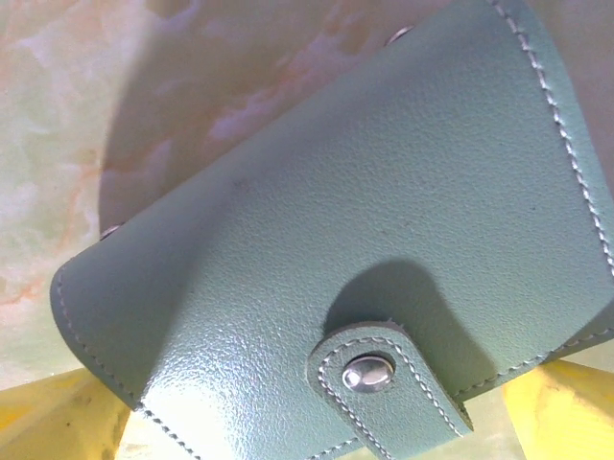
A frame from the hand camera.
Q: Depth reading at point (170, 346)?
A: About 7.5 centimeters from the camera.
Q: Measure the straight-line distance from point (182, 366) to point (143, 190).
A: It's about 4.3 centimeters.
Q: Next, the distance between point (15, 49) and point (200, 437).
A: My estimate is 9.6 centimeters.
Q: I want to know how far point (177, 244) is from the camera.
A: 7.1 centimeters, roughly.
